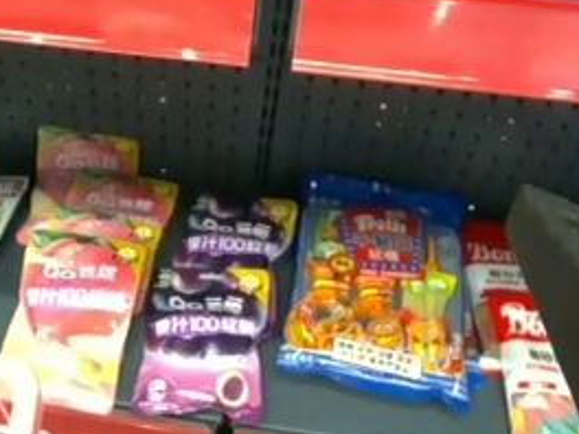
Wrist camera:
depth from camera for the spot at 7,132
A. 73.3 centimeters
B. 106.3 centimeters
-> A. 73.3 centimeters
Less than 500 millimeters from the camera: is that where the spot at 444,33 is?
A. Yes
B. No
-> A. Yes
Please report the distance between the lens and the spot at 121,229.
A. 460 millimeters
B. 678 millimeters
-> B. 678 millimeters
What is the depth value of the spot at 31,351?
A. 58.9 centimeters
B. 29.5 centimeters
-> A. 58.9 centimeters
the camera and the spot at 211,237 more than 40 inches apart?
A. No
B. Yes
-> A. No
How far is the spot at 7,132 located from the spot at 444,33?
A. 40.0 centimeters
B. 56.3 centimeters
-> B. 56.3 centimeters
